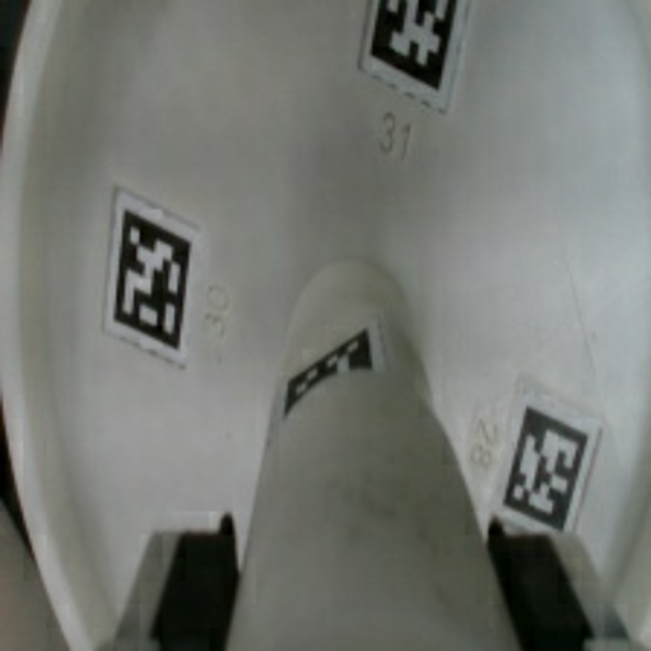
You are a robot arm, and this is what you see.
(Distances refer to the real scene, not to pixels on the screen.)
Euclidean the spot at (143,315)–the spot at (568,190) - 0.128 m
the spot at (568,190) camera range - 0.130 m
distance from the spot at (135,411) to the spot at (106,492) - 0.021 m
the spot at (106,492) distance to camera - 0.155 m
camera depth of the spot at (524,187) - 0.130 m
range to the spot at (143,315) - 0.144 m
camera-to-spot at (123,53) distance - 0.131 m
